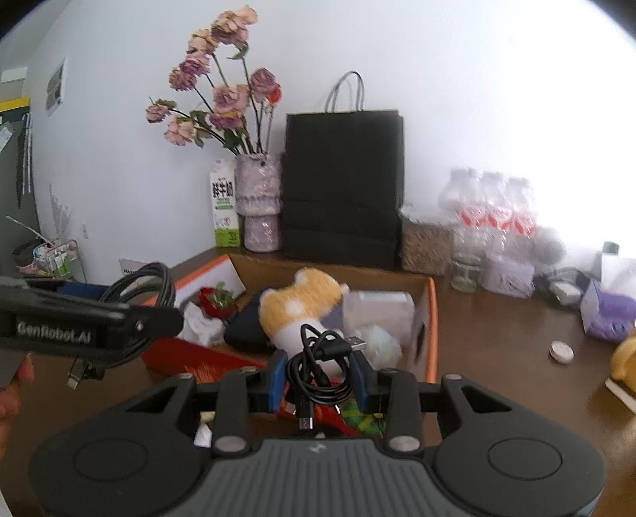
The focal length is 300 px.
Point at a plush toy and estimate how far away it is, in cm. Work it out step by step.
Pixel: (314, 293)
Edge pixels: (267, 334), (334, 279)
Span in the image = √((334 − 267)² + (334 − 279)²) = 87 px
Physical span ≈ 10.2 cm
Depth = focal length × physical span / span in the image = 300 × 10.2 / 87 = 35.2 cm
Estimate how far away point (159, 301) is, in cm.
17.2
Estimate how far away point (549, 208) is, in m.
0.507
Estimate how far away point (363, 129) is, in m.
0.520
